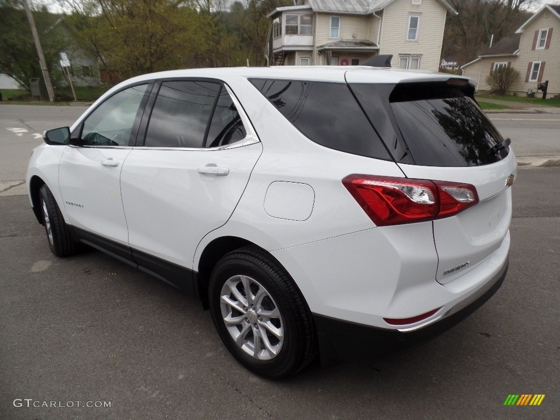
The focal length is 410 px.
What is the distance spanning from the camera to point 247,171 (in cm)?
220

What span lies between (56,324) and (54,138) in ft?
5.55

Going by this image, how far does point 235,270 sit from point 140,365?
35.4 inches

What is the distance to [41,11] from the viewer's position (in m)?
28.5

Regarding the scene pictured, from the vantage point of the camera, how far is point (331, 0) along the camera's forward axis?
32.8 m

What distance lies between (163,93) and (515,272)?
3.42 meters

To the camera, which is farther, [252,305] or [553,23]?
[553,23]

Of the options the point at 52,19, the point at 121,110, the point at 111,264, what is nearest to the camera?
the point at 121,110

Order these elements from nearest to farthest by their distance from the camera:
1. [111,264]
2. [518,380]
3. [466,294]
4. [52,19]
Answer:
[466,294]
[518,380]
[111,264]
[52,19]

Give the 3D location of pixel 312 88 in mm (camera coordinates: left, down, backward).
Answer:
(-172, -643, -2154)

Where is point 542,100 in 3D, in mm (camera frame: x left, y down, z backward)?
(-19528, -8166, -30359)

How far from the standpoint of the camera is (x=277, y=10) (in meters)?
33.6

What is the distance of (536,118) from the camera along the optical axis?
1842cm

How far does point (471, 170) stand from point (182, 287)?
6.25ft

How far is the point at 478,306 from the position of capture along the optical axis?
221 cm

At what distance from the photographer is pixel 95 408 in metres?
2.21

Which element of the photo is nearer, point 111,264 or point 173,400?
point 173,400

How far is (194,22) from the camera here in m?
28.5

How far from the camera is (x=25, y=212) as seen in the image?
5500 millimetres

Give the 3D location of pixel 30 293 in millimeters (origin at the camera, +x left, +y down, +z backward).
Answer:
(2086, 697, -3406)

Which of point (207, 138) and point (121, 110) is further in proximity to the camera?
point (121, 110)

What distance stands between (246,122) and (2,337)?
7.46 ft

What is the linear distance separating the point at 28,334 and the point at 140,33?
83.6 feet
